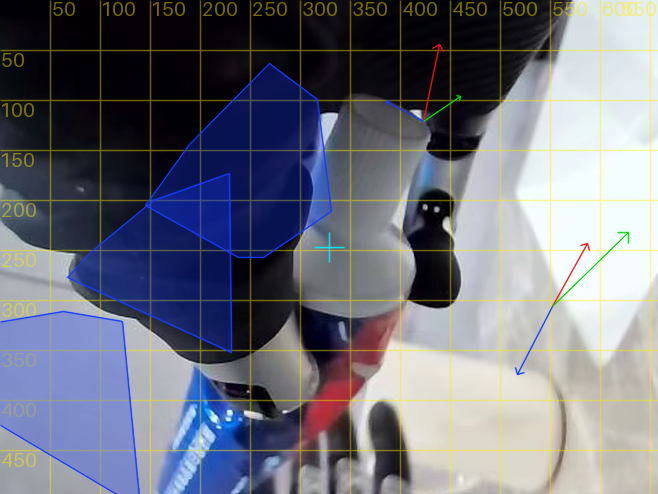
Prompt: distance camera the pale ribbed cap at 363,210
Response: Roughly 8.8 cm.

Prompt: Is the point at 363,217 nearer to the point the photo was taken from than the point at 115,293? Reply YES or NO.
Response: NO.

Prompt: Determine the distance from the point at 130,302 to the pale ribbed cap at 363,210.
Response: Roughly 5.3 cm.

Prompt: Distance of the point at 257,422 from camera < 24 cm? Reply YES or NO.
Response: YES.

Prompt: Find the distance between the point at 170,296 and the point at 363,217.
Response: Roughly 4.7 cm.

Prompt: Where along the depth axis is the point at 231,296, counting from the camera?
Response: Roughly 6.7 cm.

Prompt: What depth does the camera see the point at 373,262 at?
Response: Roughly 9.5 cm.

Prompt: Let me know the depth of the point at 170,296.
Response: Roughly 6.4 cm.

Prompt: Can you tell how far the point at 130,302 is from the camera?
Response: Roughly 6.3 cm.

